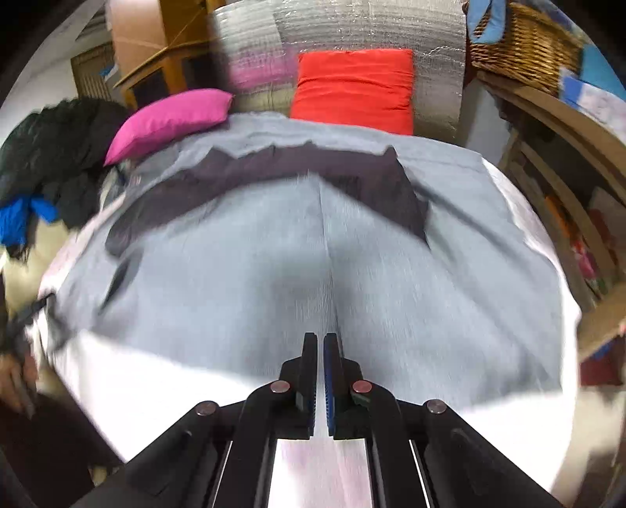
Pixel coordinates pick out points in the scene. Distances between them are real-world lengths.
What's the as-the-crow-flies distance from point (331, 153) to point (172, 229)?
Answer:
approx. 310 mm
Is point (477, 355) in front of point (357, 397), as seen from the camera? Reply YES or NO.
Answer:
NO
How much more distant than point (227, 351) is point (205, 235)?
Answer:
approx. 36 mm
Which sits closer to the camera, point (209, 84) or point (172, 229), in this frame?
Answer:
point (172, 229)
what depth is point (331, 153) at
Answer:
approx. 410 mm
